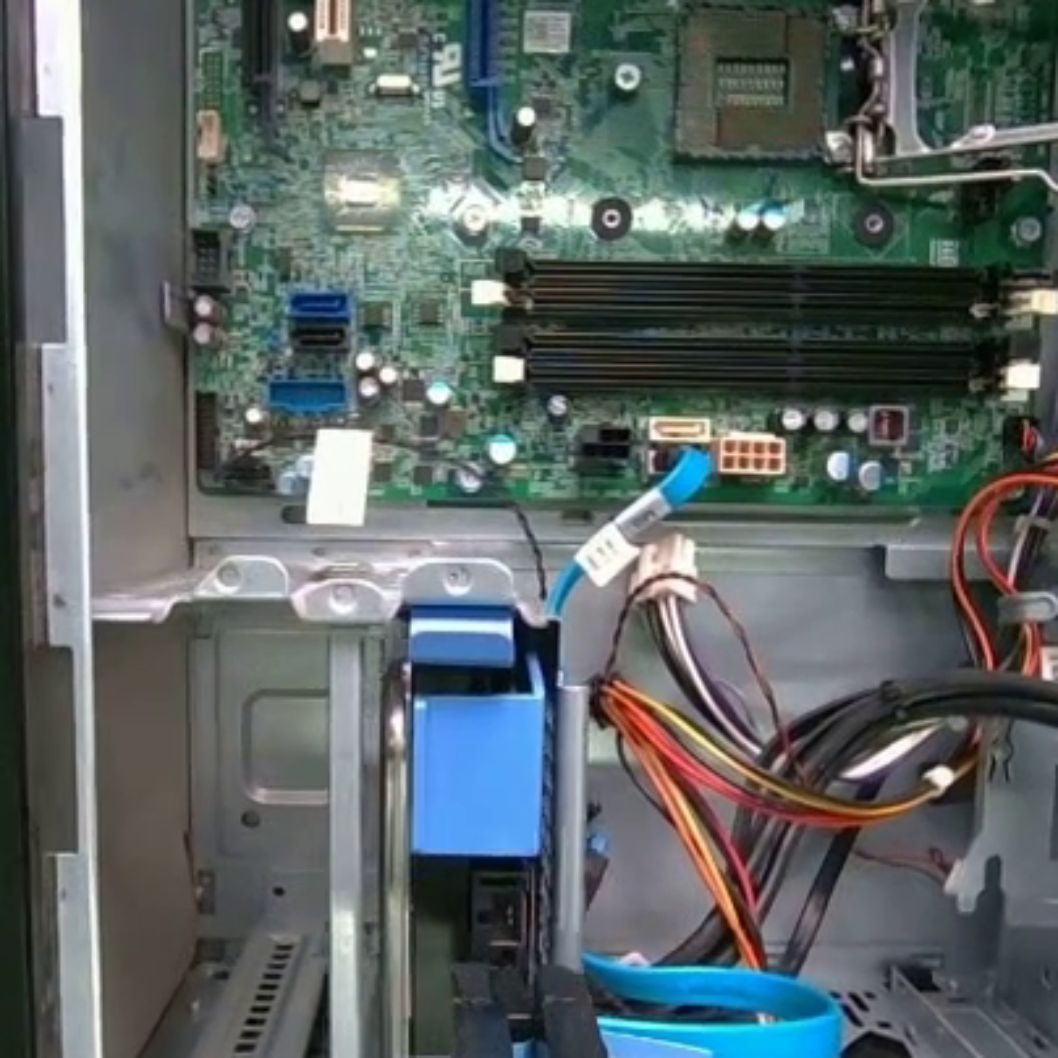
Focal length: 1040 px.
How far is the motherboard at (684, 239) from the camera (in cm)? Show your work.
Real size ≈ 24.1 cm
Opposite edges: (192, 239), (1043, 239)
Size in the image = 1043 - 192 = 851 px
Depth = focal length * real size / size in the image = 1040 * 24.1 / 851 = 29.5 cm
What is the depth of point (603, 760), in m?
0.323
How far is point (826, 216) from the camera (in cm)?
29.3
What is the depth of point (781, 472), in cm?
29.0
